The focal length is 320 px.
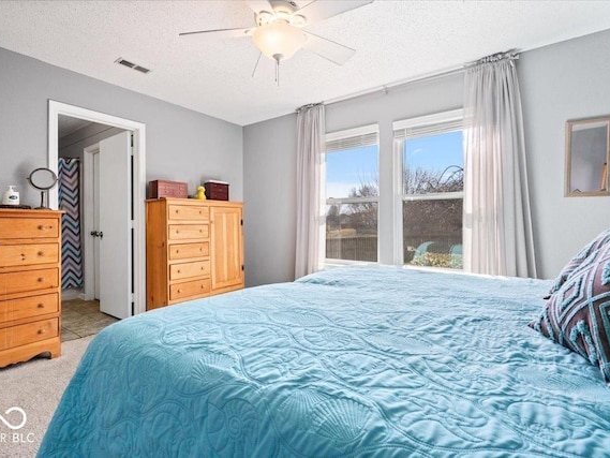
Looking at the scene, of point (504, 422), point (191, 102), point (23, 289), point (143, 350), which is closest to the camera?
point (504, 422)

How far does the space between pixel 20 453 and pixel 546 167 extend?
12.8 ft

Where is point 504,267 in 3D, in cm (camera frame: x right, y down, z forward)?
(169, 33, 278)

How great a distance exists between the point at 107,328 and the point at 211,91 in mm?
3094

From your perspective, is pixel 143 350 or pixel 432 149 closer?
pixel 143 350

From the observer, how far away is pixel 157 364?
833mm

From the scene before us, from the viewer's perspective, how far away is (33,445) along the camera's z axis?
5.07 feet

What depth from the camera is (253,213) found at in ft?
15.5

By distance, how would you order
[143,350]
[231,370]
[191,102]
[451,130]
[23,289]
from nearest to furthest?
[231,370] < [143,350] < [23,289] < [451,130] < [191,102]

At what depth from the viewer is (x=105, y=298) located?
3.87m

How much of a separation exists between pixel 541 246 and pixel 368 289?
1.99 m

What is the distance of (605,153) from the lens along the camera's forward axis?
2.49 metres

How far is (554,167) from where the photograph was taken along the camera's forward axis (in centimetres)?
269

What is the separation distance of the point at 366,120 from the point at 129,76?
2.53m

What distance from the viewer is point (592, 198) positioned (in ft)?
8.36

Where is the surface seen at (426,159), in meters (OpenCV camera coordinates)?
(1.27, -0.73, 3.41)

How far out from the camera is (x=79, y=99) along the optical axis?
9.98ft

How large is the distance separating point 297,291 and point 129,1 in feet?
7.08

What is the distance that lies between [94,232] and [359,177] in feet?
11.8

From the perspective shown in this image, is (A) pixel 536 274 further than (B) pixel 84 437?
Yes

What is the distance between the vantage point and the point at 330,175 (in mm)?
4069

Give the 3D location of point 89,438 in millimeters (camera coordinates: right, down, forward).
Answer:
(-649, 628, 939)

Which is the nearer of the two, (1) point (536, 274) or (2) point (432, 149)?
(1) point (536, 274)
